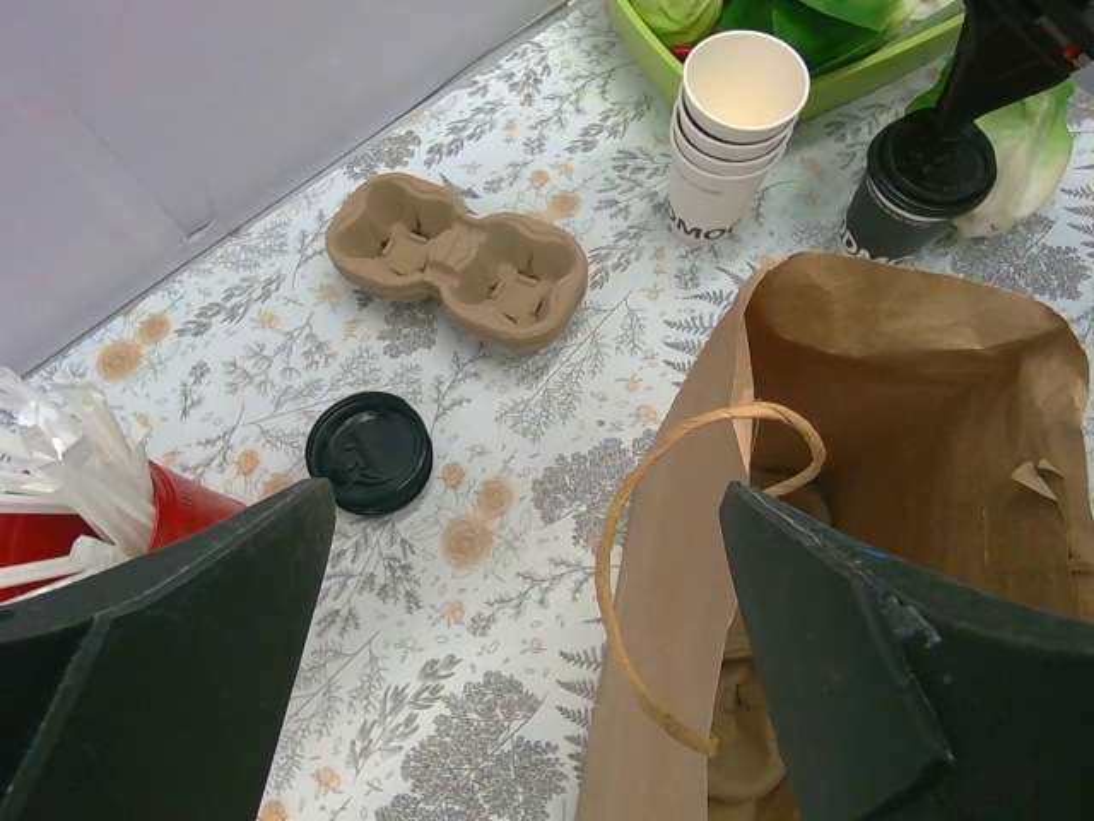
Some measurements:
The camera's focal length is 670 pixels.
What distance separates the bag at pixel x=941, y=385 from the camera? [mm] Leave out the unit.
293
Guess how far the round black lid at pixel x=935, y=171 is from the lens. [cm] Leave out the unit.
48.5
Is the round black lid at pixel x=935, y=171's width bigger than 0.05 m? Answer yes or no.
Yes.
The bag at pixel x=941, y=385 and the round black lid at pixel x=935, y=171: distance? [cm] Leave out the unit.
27.7
